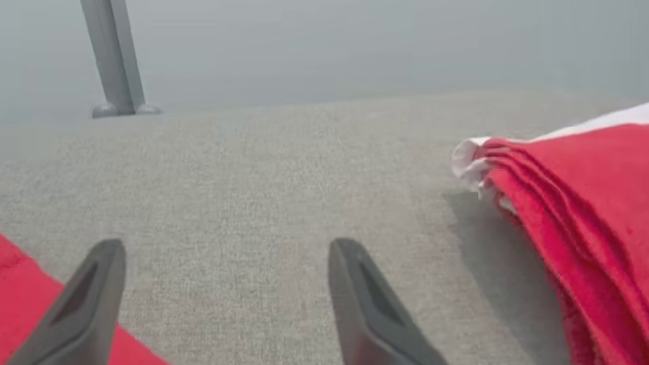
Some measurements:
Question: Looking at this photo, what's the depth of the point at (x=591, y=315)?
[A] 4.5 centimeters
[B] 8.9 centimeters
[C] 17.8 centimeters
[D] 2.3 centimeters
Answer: C

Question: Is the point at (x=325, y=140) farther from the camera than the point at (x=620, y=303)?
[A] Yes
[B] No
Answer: A

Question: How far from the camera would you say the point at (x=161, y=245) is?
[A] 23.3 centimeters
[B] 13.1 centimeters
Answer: A

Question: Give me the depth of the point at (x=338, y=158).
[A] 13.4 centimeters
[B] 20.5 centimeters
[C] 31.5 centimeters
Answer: C

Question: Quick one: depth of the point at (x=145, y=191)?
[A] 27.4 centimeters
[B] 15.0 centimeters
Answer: A

